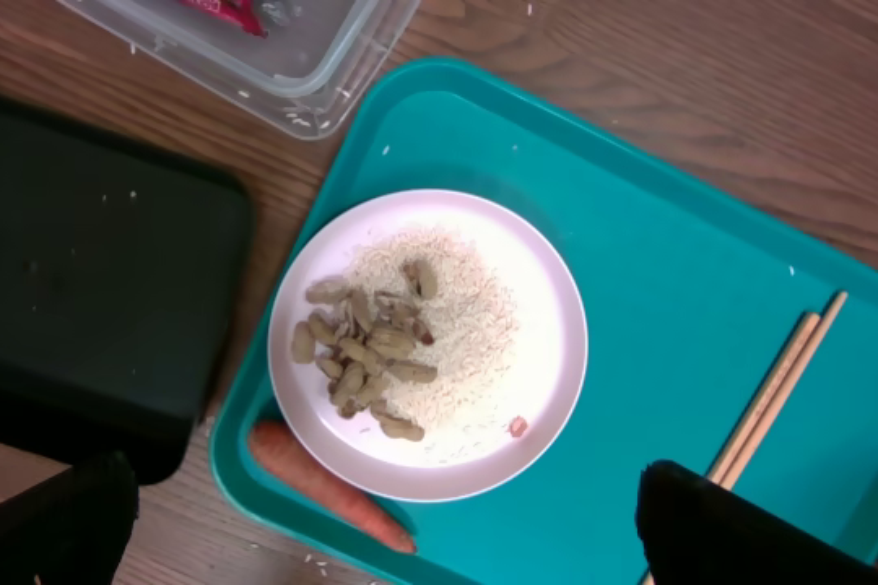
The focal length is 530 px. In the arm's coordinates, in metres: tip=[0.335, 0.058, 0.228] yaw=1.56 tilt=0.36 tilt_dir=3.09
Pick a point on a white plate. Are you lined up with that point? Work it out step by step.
White plate: pixel (550, 382)
Where the gripper would land: (380, 315)
Gap right in the image: about 0.103 m
Gap up in the image: about -0.041 m
Image right, in the arm's axes = (cos(yaw), sin(yaw)) = (cos(1.56), sin(1.56)) = (0.011, 1.000)
Image up, in the arm's axes = (-sin(yaw), cos(yaw)) = (-1.000, 0.011)
Move = gap right * image right + gap up * image up = 0.103 * (0.011, 1.000) + (-0.041) * (-1.000, 0.011) = (0.042, 0.103) m
Target = tip + move = (0.335, 0.058) + (0.042, 0.103) = (0.377, 0.161) m
Distance to move = sqrt(0.042^2 + 0.103^2) = 0.111 m
Lined up (within 0.02 m)? 0.111 >= 0.02, so no
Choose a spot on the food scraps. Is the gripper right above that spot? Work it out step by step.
Food scraps: pixel (363, 358)
Where the gripper would land: (380, 315)
Gap right in the image: about -0.010 m
Gap up in the image: about -0.024 m
Image right, in the arm's axes = (cos(yaw), sin(yaw)) = (cos(1.56), sin(1.56)) = (0.011, 1.000)
Image up, in the arm's axes = (-sin(yaw), cos(yaw)) = (-1.000, 0.011)
Move = gap right * image right + gap up * image up = -0.010 * (0.011, 1.000) + (-0.024) * (-1.000, 0.011) = (0.024, -0.010) m
Target = tip + move = (0.335, 0.058) + (0.024, -0.010) = (0.359, 0.048) m
Distance to move = sqrt(0.024^2 + (-0.010)^2) = 0.026 m
Lined up (within 0.02 m)? 0.026 >= 0.02, so no
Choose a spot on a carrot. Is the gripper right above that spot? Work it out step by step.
Carrot: pixel (330, 489)
Where the gripper would land: (380, 315)
Gap right in the image: about -0.029 m
Gap up in the image: about -0.105 m
Image right, in the arm's axes = (cos(yaw), sin(yaw)) = (cos(1.56), sin(1.56)) = (0.011, 1.000)
Image up, in the arm's axes = (-sin(yaw), cos(yaw)) = (-1.000, 0.011)
Move = gap right * image right + gap up * image up = -0.029 * (0.011, 1.000) + (-0.105) * (-1.000, 0.011) = (0.105, -0.030) m
Target = tip + move = (0.335, 0.058) + (0.105, -0.030) = (0.440, 0.028) m
Distance to move = sqrt(0.105^2 + (-0.030)^2) = 0.109 m
Lined up (within 0.02 m)? 0.109 >= 0.02, so no
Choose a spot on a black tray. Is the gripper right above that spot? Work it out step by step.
Black tray: pixel (31, 277)
Where the gripper would land: (380, 315)
Gap right in the image: about -0.214 m
Gap up in the image: about 0.020 m
Image right, in the arm's axes = (cos(yaw), sin(yaw)) = (cos(1.56), sin(1.56)) = (0.011, 1.000)
Image up, in the arm's axes = (-sin(yaw), cos(yaw)) = (-1.000, 0.011)
Move = gap right * image right + gap up * image up = -0.214 * (0.011, 1.000) + 0.020 * (-1.000, 0.011) = (-0.022, -0.214) m
Target = tip + move = (0.335, 0.058) + (-0.022, -0.214) = (0.313, -0.156) m
Distance to move = sqrt((-0.022)^2 + (-0.214)^2) = 0.215 m
Lined up (within 0.02 m)? 0.215 >= 0.02, so no
